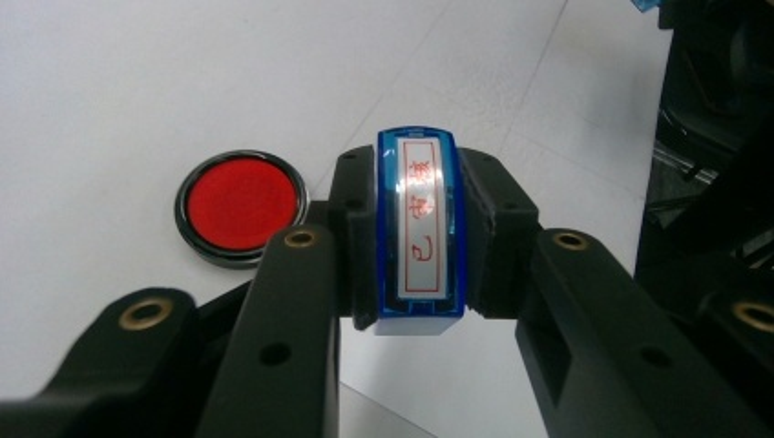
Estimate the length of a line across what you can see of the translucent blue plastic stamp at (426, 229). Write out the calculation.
Actual size ~ 1.9 cm
Edges: (378, 229), (464, 229)
Apparent size = 464 - 378 = 86 px
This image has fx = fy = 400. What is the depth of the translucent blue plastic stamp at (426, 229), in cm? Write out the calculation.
Distance from the camera = focal length * actual size / apparent size = 400 * 1.9 / 86 = 8.8 cm
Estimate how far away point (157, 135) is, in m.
0.24
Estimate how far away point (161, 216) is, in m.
0.21
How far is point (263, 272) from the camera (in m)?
0.07
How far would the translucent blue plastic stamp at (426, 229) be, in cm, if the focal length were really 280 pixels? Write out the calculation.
Distance from the camera = focal length * actual size / apparent size = 280 * 1.9 / 86 = 6.2 cm
